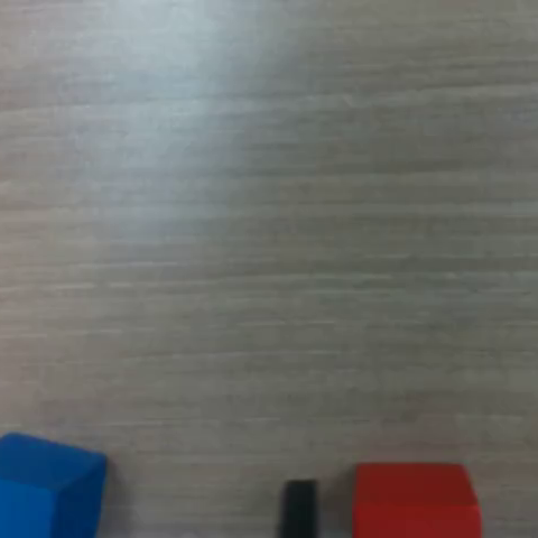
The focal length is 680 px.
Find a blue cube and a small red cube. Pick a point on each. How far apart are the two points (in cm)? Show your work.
Blue cube: pixel (38, 487), depth ≈ 14.3 cm
Small red cube: pixel (402, 499), depth ≈ 14.0 cm
Gap across the image ≈ 7.5 cm
Depth gap = 14.3 - 14.0 = 0.3 cm
Total distance = sqrt(gap across the image^2 + depth gap^2) = sqrt(7.5^2 + 0.3^2) = 7.5 cm
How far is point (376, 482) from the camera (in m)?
0.15
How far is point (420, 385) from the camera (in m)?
0.16
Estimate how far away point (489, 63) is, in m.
0.16
